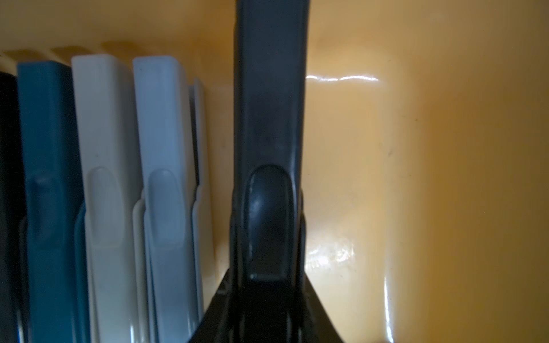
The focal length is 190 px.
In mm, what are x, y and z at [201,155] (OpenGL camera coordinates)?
(-38, 6, -109)

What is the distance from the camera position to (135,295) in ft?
0.294

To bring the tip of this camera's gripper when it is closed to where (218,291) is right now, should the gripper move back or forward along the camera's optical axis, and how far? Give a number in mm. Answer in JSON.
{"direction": "back", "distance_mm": 30}

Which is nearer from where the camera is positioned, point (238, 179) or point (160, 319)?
point (238, 179)

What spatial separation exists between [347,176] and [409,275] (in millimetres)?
74

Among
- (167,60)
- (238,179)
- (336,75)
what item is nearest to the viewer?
(238,179)

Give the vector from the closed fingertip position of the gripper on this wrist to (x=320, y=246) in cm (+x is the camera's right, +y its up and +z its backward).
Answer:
(3.3, 0.2, -2.9)

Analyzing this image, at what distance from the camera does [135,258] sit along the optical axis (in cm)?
9.0

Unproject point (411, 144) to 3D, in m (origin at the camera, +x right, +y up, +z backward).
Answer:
(0.089, 0.013, -0.119)

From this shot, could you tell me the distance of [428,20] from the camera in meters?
0.088

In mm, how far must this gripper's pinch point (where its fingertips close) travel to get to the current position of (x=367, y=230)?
70

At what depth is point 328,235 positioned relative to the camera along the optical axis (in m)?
0.123

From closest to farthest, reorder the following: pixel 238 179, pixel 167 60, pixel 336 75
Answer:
pixel 238 179, pixel 167 60, pixel 336 75

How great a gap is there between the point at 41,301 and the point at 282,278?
11.5 centimetres

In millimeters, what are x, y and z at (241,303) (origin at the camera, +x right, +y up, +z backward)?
(-10, -45, -68)

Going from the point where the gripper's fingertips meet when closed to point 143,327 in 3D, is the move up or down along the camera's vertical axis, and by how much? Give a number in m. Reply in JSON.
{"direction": "down", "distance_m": 0.020}

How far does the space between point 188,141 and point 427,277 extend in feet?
0.540

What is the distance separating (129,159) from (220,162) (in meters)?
0.048

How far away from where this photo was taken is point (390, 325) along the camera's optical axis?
12.7 cm

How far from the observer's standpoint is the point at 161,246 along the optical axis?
88mm

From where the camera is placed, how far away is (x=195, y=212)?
93mm

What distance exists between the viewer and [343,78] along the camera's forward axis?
116mm

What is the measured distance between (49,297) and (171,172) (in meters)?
0.080

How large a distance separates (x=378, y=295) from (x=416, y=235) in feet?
0.144

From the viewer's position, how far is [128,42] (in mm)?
97

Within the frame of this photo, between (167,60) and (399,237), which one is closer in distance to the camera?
(167,60)
